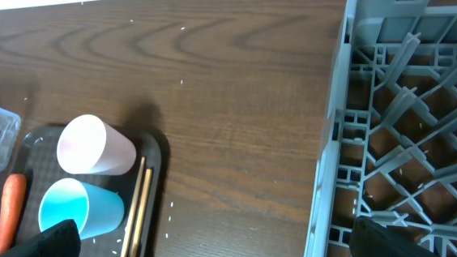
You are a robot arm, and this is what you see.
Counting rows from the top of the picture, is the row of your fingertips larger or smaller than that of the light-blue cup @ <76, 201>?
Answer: The row number is larger for the fingertips.
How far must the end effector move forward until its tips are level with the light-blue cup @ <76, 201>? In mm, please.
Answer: The axial distance from the jaws to the light-blue cup @ <76, 201> is 216 mm.
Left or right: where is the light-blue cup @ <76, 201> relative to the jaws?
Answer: With respect to the fingers, the light-blue cup @ <76, 201> is located on the left.
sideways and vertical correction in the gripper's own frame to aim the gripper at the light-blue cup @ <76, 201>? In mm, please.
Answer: The alignment correction needed for the light-blue cup @ <76, 201> in gripper coordinates is 191 mm left and 145 mm down.
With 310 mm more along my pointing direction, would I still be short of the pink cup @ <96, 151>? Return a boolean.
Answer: false
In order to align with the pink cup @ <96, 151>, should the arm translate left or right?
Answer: The lateral correction needed for the pink cup @ <96, 151> is to the left.
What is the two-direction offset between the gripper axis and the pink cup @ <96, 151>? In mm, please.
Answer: The alignment correction needed for the pink cup @ <96, 151> in the end effector's frame is 155 mm left and 75 mm down.
